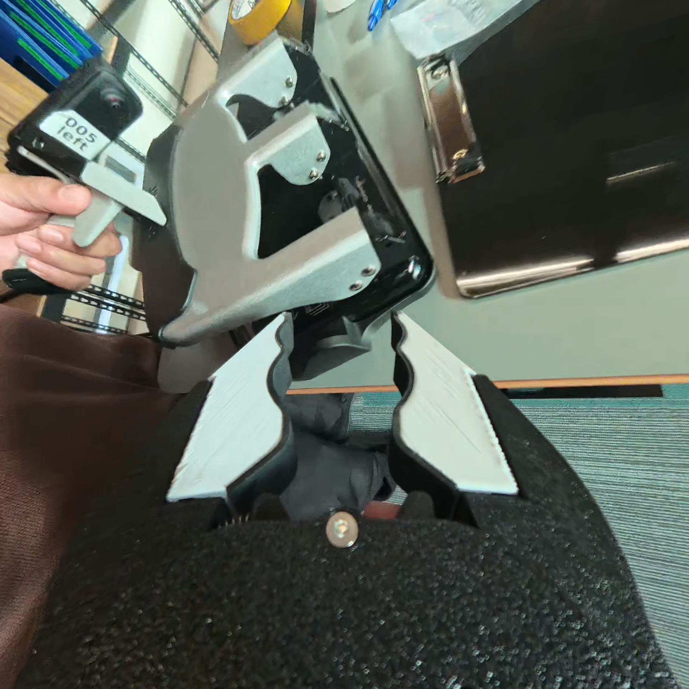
Prompt: How far does the camera sit from point (463, 286)?
Response: 7.1 inches

Prompt: Work out which of point (521, 473) and point (387, 14) is closer to the camera.
Response: Point (521, 473)

Prompt: I'd like the distance from the camera to point (177, 395).
Response: 11.5 inches

Prompt: Which object has the greater depth, point (184, 433) or point (490, 170)?
Response: Point (490, 170)

Prompt: I need the actual distance from point (177, 395) to point (184, 433), not the on-screen one.
Response: 10.0 inches

Prompt: How far away from the viewer does point (557, 343) sit?
Response: 6.0 inches

